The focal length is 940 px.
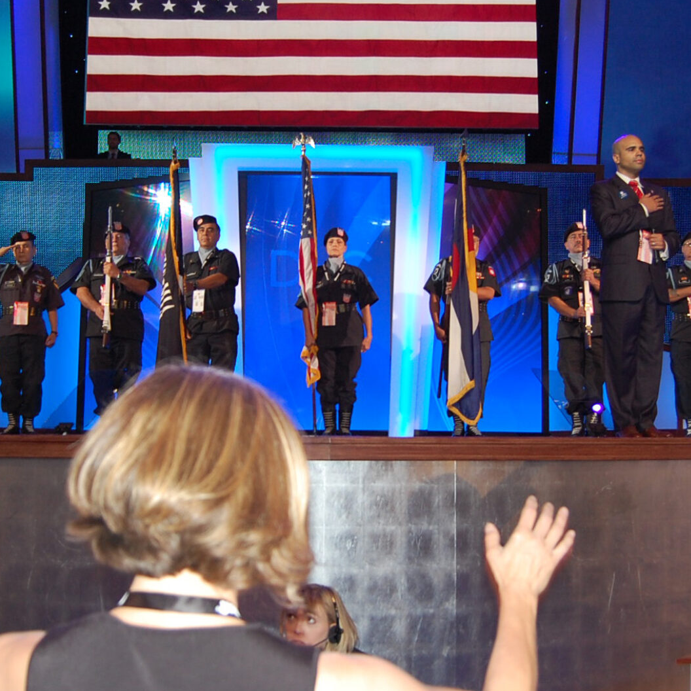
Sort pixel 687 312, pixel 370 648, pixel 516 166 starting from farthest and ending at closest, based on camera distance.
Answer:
1. pixel 516 166
2. pixel 687 312
3. pixel 370 648

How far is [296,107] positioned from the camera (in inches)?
331

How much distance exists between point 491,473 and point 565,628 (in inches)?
27.9

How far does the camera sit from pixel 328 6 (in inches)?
334

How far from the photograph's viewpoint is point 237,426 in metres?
0.99

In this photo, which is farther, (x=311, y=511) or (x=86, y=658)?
(x=311, y=511)

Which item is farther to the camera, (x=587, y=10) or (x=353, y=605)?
(x=587, y=10)

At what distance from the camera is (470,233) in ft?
19.5

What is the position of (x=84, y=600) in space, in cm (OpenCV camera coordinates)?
(-111, 108, 398)

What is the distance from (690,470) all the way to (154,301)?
5.16 meters

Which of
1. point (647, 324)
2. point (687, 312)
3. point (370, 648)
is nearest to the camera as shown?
point (370, 648)

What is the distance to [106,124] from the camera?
8.45 m

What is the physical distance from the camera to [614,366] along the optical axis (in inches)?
200

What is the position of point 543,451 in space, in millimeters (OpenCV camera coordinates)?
(858, 461, 4072)

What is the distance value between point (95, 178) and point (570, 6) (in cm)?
466

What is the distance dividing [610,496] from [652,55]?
28.9 feet

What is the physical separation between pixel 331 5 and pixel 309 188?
3052 mm

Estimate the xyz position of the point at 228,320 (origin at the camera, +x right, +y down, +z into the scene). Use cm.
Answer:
(-76, -16, 611)

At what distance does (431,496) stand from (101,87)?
5893 mm

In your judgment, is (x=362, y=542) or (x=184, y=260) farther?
(x=184, y=260)

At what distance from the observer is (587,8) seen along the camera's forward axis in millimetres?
8674

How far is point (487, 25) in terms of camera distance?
8.44 metres

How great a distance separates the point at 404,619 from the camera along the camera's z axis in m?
3.94
